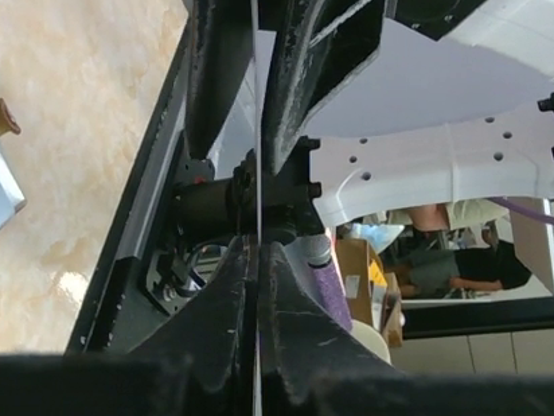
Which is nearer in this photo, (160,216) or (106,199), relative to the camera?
(106,199)

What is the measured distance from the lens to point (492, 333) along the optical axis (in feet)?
14.688

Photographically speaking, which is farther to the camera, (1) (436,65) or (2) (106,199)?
(1) (436,65)

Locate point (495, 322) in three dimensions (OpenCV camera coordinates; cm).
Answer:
(161.9, 84.5, 441.2)

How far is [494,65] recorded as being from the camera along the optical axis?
0.767 m

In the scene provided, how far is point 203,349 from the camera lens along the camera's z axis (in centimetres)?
8.0

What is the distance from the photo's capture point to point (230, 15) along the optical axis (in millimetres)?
161

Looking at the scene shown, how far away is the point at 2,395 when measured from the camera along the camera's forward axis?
0.104ft

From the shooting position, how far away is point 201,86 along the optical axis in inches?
6.05

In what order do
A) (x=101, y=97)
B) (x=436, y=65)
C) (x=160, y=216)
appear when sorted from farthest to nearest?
1. (x=436, y=65)
2. (x=160, y=216)
3. (x=101, y=97)

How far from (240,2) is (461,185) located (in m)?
0.340

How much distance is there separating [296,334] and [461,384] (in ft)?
0.178

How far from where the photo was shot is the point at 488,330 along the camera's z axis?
14.486ft

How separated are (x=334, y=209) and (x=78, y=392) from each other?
0.460 metres

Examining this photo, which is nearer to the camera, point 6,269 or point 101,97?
point 6,269

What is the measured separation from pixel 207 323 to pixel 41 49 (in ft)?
1.263

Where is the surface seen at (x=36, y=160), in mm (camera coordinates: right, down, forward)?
(-166, -33, 393)

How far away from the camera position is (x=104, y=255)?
456 millimetres

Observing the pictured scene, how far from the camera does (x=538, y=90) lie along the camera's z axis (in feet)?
2.600

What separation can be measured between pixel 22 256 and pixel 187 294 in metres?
0.176

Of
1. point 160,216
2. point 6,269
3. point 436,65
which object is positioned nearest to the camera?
point 6,269

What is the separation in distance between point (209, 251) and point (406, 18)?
33.3 centimetres

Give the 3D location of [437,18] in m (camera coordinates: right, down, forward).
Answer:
(0.080, -0.095, 0.289)
